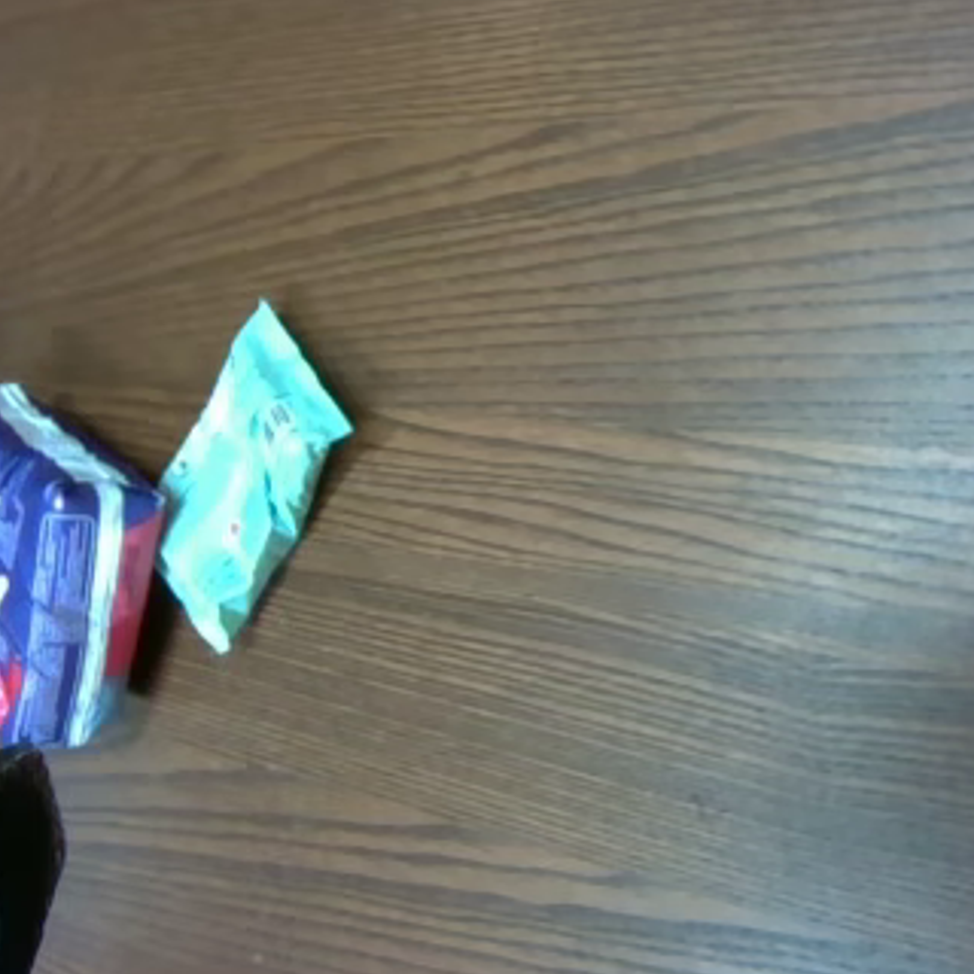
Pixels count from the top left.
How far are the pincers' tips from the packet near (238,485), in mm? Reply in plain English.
About 351 millimeters.
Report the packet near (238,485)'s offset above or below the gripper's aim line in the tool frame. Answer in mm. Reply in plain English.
The gripper should go 122 millimeters down.
